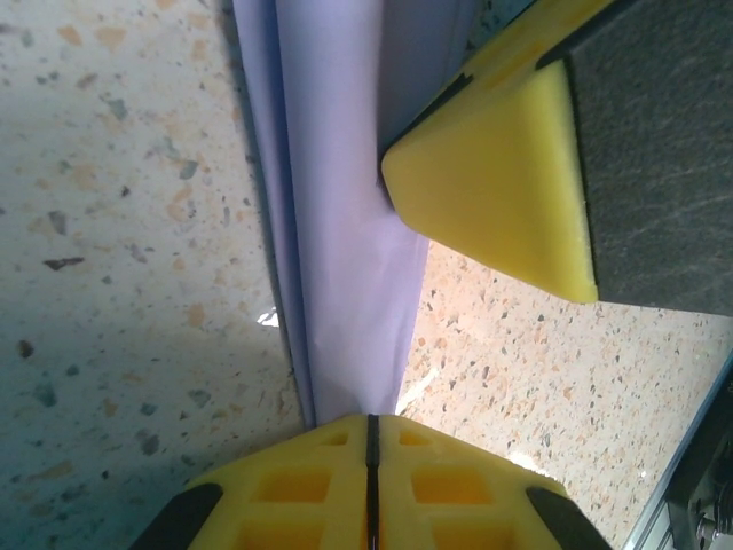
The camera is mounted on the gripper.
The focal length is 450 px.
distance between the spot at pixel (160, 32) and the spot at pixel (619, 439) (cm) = 20.1
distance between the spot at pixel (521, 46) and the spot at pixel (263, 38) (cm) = 3.9
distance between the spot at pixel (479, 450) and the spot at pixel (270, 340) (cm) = 4.0
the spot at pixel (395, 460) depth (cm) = 7.0
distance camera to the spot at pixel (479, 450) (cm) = 7.3
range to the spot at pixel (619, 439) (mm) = 178
